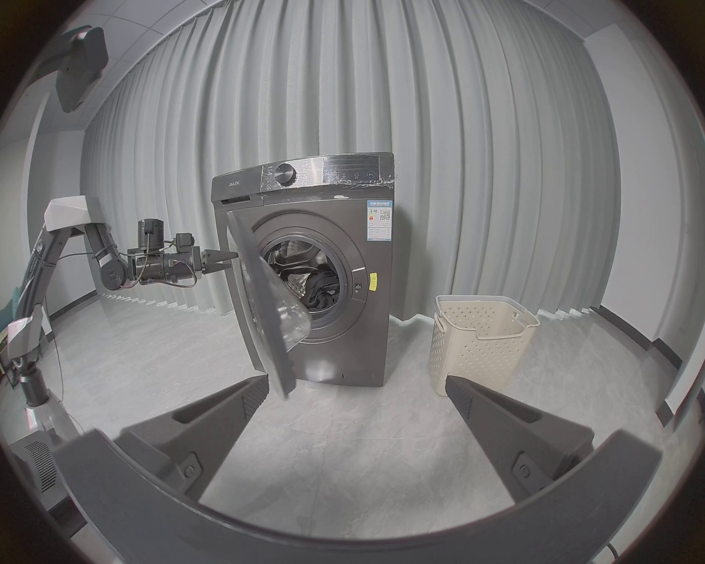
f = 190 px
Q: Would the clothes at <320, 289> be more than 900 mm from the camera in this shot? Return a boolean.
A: False
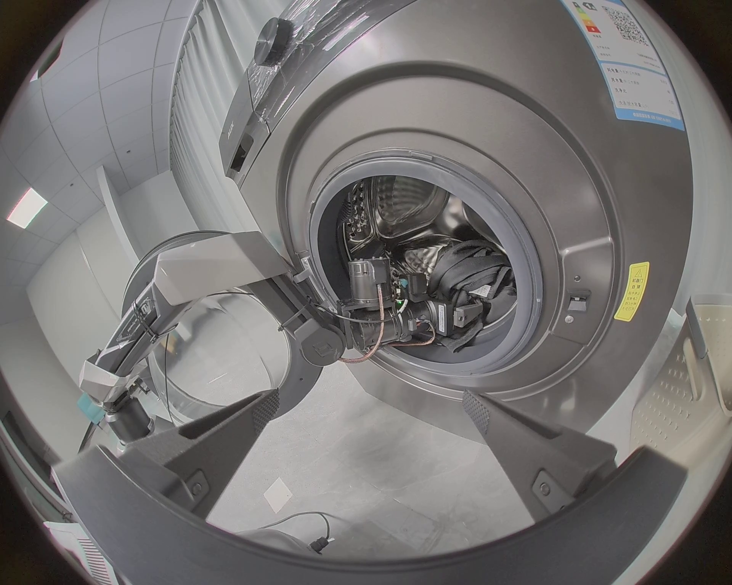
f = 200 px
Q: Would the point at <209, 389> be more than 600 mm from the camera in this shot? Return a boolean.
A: False
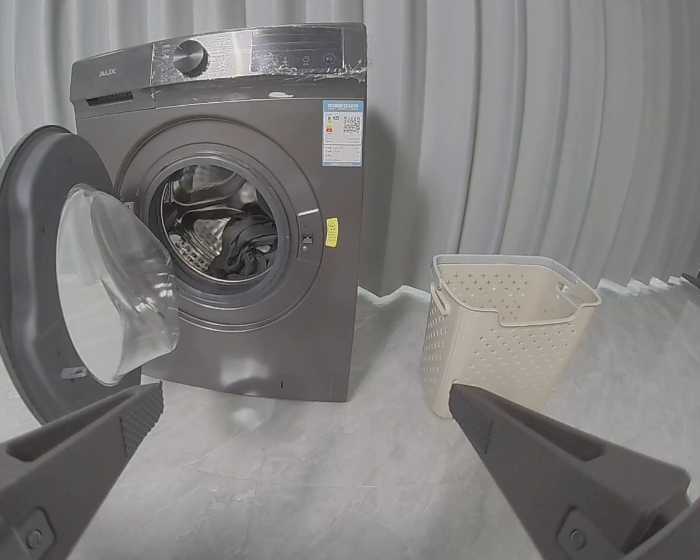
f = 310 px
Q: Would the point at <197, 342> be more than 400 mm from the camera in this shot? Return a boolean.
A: True
